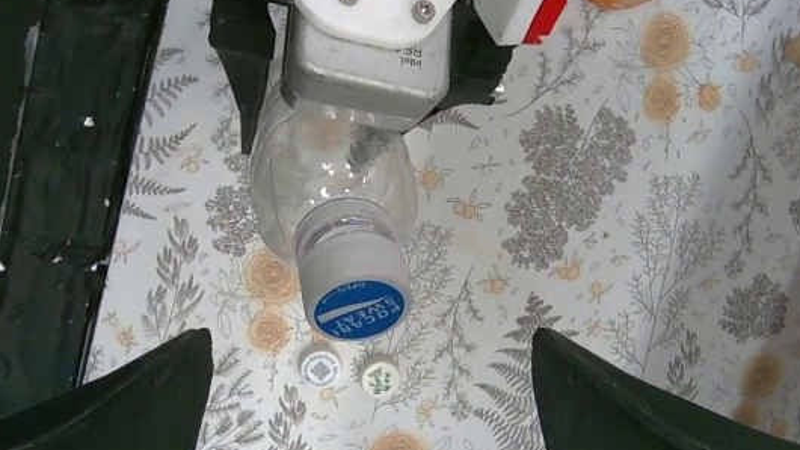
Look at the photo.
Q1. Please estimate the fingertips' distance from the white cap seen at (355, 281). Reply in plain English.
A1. The distance from the fingertips to the white cap seen at (355, 281) is 1.5 centimeters.

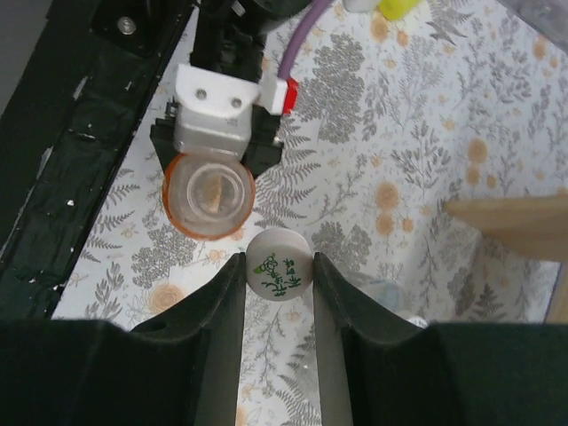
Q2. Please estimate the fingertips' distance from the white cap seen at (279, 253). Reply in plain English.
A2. The distance from the fingertips to the white cap seen at (279, 253) is 1.3 centimeters.

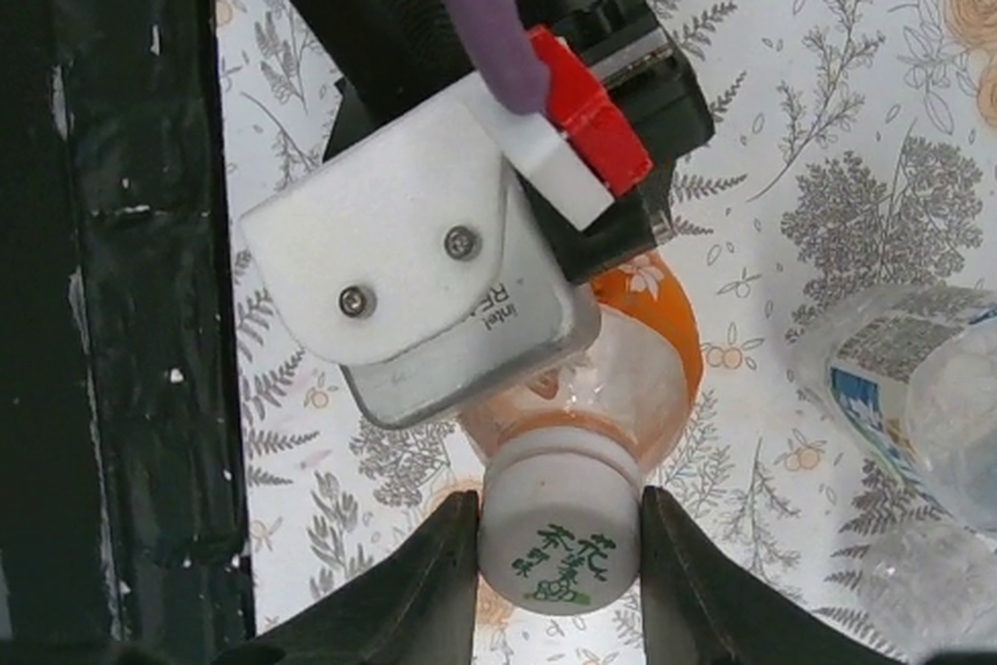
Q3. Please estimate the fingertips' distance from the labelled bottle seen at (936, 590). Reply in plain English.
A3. The distance from the fingertips to the labelled bottle seen at (936, 590) is 29.4 centimeters.

